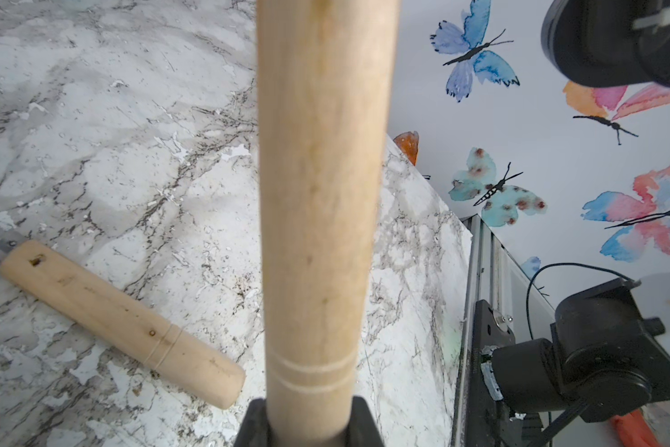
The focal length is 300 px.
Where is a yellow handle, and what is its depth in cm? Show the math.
Position in the image: (36, 267)
Endpoints: (10, 251), (238, 394)
Apparent size = sqrt((238 - 10)^2 + (394 - 251)^2) = 269 px
Real size: about 12.6 cm
Distance from the camera = focal length * real size / apparent size = 300 * 12.6 / 269 = 14.1 cm
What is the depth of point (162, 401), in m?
0.162
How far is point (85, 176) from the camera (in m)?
0.189
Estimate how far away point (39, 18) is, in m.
0.219
